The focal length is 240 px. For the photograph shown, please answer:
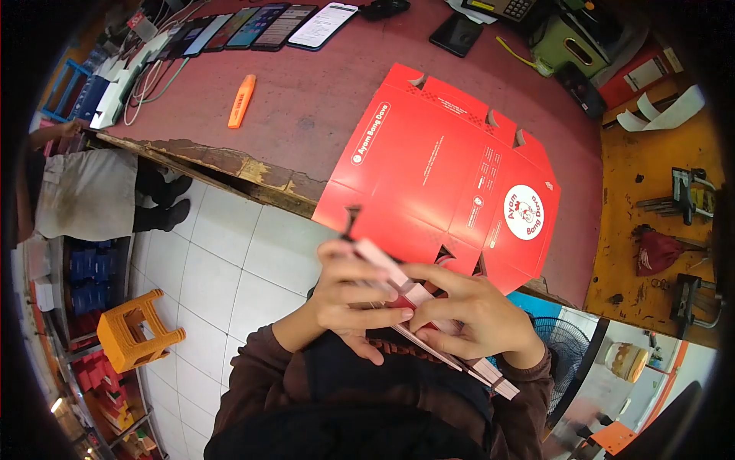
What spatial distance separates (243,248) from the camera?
1.076 metres

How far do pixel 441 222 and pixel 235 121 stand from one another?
0.350 m

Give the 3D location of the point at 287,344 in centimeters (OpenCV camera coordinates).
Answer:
(-11.2, 13.6, 27.9)

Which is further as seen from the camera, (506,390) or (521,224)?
(521,224)

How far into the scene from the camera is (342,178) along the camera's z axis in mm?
290

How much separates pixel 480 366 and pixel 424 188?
22.8 cm

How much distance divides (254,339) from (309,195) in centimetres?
22.3

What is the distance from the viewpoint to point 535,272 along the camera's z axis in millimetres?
302

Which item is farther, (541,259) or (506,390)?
(541,259)

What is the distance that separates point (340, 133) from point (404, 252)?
7.59 inches

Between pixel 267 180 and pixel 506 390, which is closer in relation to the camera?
pixel 506 390

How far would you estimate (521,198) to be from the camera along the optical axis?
0.989 ft

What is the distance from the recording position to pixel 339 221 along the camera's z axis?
0.954 feet

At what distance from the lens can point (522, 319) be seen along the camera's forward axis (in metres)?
0.190

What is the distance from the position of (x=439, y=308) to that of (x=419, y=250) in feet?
0.399

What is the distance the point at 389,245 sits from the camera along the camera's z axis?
29.5cm

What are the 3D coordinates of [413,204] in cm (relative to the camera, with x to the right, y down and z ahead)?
(5.3, -4.9, 29.7)

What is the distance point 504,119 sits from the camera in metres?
0.302

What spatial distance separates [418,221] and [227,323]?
120.7 centimetres

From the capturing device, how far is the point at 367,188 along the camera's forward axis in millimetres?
293

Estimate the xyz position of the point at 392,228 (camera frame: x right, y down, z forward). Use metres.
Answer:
(0.026, -0.017, 0.296)
